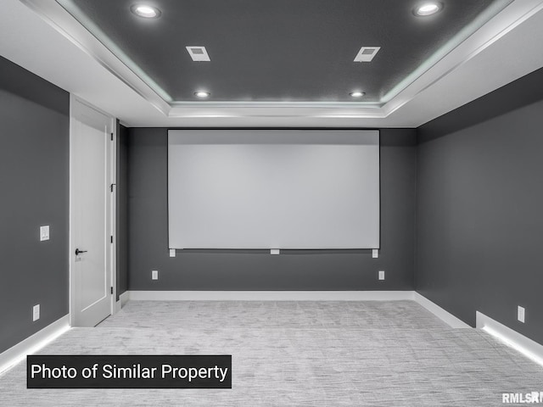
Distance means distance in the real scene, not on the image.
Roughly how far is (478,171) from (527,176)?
0.76 metres

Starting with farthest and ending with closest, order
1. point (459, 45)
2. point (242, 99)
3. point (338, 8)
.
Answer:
point (242, 99)
point (459, 45)
point (338, 8)

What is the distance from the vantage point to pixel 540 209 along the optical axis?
312cm

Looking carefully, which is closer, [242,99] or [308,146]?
[242,99]

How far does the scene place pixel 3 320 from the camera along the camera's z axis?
2.89m

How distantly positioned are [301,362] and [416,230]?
11.0 ft

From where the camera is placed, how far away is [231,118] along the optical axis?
5.01 metres

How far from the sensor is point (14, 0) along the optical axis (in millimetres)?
2043

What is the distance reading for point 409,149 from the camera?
5.68 metres

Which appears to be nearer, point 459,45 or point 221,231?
point 459,45

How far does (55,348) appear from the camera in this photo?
10.7 feet

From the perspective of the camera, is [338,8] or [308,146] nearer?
[338,8]

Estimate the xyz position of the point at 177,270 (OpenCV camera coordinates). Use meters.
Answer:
(-1.35, 0.96, 5.64)

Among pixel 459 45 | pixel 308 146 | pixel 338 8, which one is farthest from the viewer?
pixel 308 146

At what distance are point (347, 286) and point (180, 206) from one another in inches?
105

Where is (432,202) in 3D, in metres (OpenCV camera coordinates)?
(2.10, -0.02, 5.12)

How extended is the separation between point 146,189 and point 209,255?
1.32 metres

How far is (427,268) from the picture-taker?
528 centimetres

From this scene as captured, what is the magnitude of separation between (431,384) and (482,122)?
261 cm

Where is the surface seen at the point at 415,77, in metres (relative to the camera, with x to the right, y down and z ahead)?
(1.41, -1.24, 3.85)

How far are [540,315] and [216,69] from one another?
343 cm

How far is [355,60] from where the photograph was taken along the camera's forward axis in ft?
11.2

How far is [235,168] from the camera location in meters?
5.58
